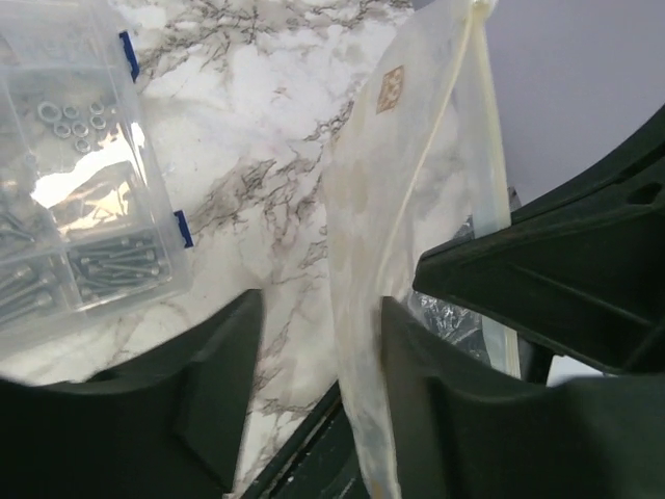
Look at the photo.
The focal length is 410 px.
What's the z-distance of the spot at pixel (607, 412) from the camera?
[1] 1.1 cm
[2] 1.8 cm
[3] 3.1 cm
3
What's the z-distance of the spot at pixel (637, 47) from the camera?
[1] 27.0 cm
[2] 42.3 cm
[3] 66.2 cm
2
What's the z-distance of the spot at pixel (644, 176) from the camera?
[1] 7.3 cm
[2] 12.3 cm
2
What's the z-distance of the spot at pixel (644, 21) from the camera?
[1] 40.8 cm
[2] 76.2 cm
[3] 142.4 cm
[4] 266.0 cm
1
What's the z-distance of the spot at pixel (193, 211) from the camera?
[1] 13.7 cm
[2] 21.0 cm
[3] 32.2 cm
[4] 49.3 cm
3
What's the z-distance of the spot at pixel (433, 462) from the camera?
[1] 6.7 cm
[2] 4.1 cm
1
